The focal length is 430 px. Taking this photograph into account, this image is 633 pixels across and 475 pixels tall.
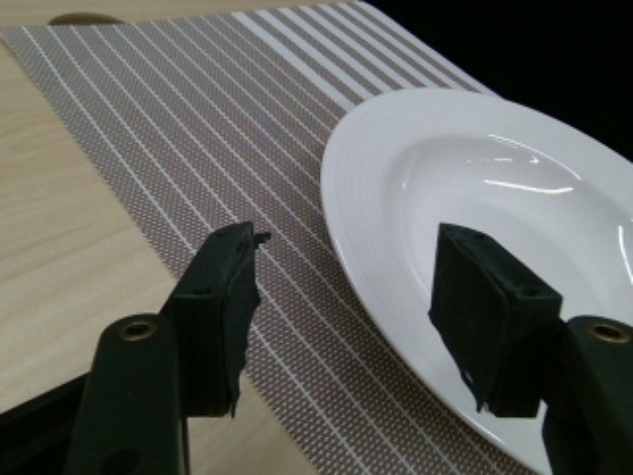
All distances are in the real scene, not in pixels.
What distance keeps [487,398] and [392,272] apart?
83mm

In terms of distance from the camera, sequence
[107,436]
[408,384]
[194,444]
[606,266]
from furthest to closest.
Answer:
[606,266]
[408,384]
[194,444]
[107,436]

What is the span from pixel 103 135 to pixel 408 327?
0.550 ft

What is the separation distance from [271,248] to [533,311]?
13.1 cm

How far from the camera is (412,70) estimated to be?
0.338 meters

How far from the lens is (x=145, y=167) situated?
200 mm

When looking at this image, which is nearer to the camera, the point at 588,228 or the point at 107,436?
the point at 107,436

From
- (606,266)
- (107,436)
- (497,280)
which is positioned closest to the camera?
(107,436)

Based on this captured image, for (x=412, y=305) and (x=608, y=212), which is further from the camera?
(x=608, y=212)

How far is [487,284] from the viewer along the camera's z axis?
0.076 metres

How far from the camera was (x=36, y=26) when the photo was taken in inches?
9.66

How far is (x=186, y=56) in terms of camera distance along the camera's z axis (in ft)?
0.880

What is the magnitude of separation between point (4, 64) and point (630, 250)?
341 millimetres

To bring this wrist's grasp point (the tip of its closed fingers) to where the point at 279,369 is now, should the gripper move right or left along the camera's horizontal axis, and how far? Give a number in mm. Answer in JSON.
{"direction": "left", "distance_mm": 21}

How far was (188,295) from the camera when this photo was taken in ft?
0.244

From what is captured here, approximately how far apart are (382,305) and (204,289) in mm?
78

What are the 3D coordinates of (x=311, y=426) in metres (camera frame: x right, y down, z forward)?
(-0.002, 0.064, 0.145)

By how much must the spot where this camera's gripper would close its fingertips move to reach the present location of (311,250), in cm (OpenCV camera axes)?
(-1.0, -0.2, 8.0)

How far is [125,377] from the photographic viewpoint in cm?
6.1

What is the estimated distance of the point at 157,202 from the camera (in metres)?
0.188

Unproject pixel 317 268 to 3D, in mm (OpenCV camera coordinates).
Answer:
(0, 13, 188)

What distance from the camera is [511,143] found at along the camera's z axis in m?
0.247

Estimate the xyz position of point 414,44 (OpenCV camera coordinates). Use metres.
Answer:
(0.085, -0.167, 0.372)

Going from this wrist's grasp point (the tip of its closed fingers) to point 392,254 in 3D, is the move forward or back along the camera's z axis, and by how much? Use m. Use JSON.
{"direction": "forward", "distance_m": 0.052}

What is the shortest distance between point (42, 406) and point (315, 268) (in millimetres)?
132

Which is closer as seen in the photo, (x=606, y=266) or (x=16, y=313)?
(x=16, y=313)

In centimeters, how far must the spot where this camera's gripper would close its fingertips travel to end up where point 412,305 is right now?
4.6
